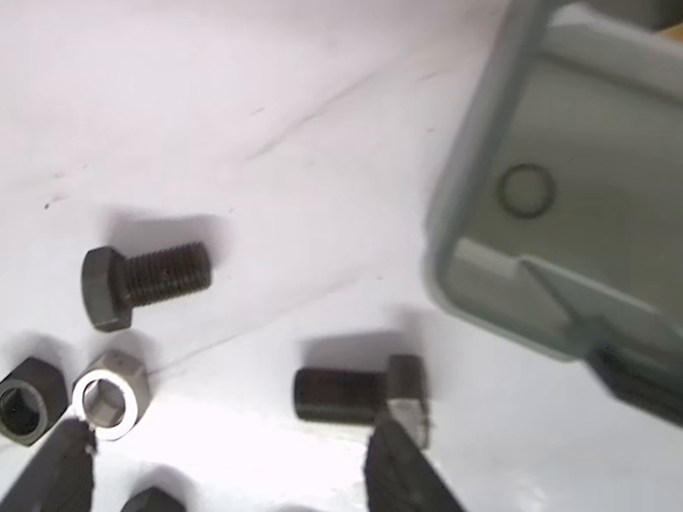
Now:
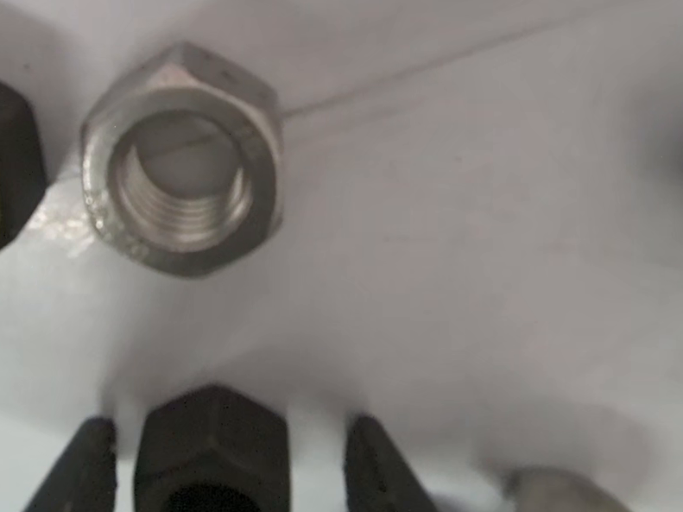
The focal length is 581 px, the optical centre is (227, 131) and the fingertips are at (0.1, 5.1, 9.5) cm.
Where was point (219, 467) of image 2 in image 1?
out of view
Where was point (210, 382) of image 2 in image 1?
[142, 490]
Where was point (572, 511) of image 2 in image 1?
out of view
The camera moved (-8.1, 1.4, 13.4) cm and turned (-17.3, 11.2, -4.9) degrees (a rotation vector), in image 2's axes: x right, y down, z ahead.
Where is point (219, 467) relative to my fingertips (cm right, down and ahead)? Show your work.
Same point in image 1: out of view, so can't triangulate
Estimated depth ~ 8.5 cm
Right of the camera ~ -0.1 cm
Down from the camera ~ 4.6 cm
Offset = (right, down, depth) - fingertips = (-0.1, 4.6, 8.5) - (0.1, 5.1, 9.5) = (-0.2, -0.5, -1.0) cm
Between the fingers? yes
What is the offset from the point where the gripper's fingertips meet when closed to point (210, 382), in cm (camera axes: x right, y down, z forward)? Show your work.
Same point in image 1: (142, 490)
Lens distortion: small
Corrected for the turn = (142, 490) rotated by (17.3, -11.2, 4.9) degrees = (17, 279)
Disparity in x = 17 - 210 = -193 px
Pixels from centre = 17 - 227 = -210 px
Depth = (focal length * move right - pixels from centre * move ahead) / disparity = (581 * (-8.1) - (-210) * 13.4) / (-193) = (-4706.1 - (-2814)) / (-193) = -1892.1 / (-193) = 9.8 cm
Right of the camera ~ -0.3 cm
Down from the camera ~ 4.0 cm
Offset = (right, down, depth) - fingertips = (-0.3, 4.0, 9.8) - (0.1, 5.1, 9.5) = (-0.4, -1.1, 0.3) cm
Between the fingers? maybe
